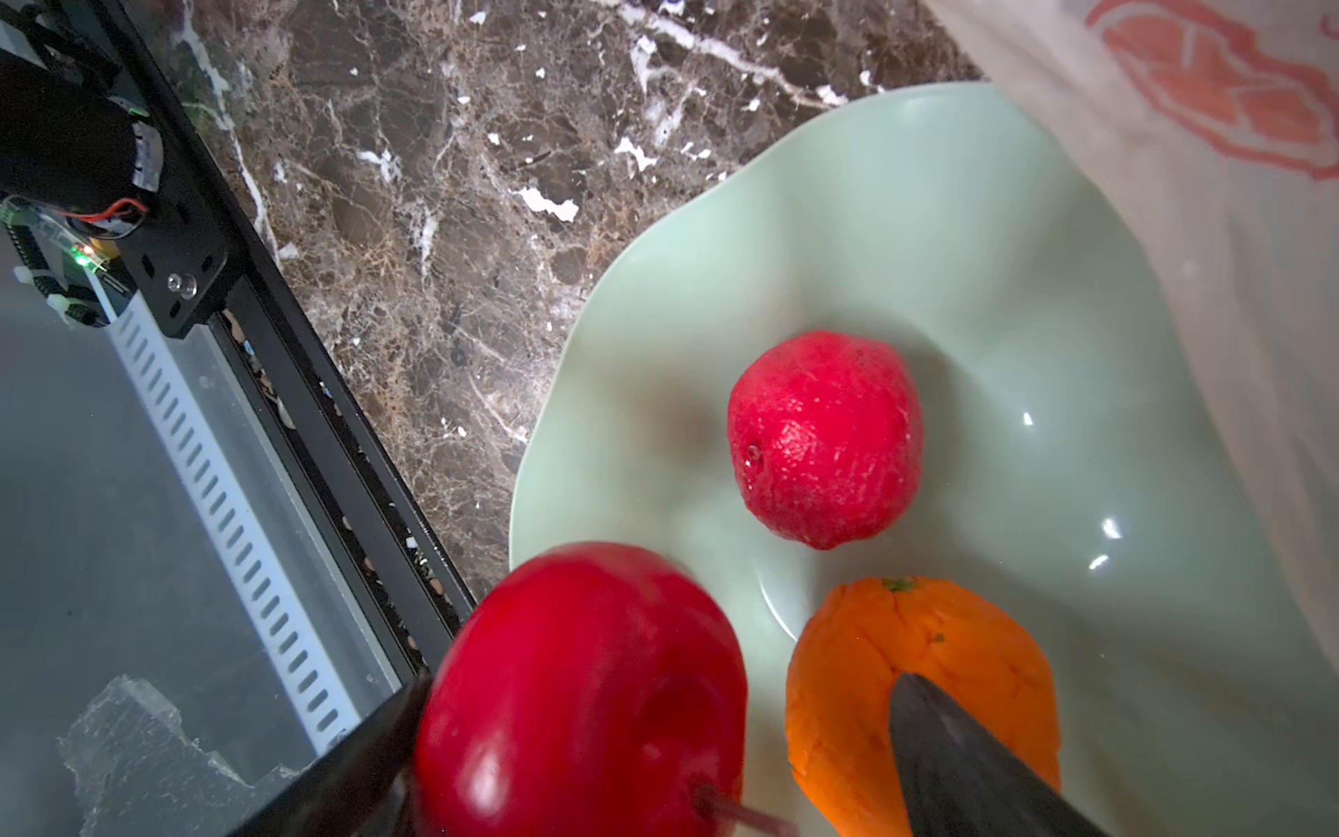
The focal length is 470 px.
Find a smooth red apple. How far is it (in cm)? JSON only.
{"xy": [587, 688], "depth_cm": 6.6}
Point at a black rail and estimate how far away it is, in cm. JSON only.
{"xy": [291, 326], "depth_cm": 25.5}
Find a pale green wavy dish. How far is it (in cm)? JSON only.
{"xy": [904, 217], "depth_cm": 12.3}
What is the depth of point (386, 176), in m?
0.236
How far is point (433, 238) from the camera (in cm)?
22.8
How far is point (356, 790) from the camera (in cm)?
6.8
